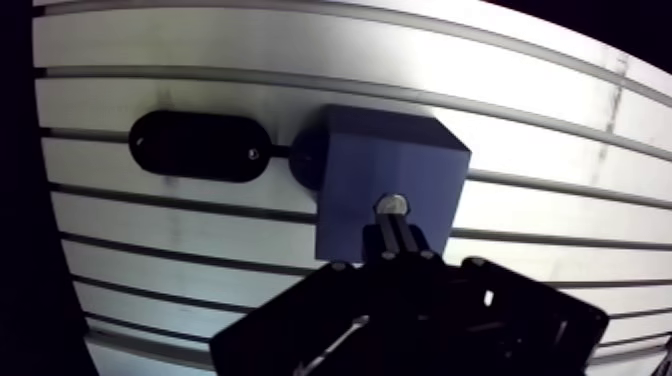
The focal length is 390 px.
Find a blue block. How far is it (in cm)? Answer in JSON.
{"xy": [385, 160], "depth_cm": 19.0}
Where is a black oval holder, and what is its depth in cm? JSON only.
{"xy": [195, 146], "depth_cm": 24.7}
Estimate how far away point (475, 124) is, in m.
0.25
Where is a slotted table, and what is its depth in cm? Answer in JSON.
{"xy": [550, 215], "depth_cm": 28.1}
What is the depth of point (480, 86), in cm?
23.9
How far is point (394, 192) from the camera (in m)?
0.20
